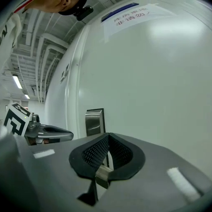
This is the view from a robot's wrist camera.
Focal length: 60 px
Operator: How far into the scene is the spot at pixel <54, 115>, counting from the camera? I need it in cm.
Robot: 59.0
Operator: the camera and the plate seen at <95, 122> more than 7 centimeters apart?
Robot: yes
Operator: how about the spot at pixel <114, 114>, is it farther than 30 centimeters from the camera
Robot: no
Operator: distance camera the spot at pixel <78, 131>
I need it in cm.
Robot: 24.2
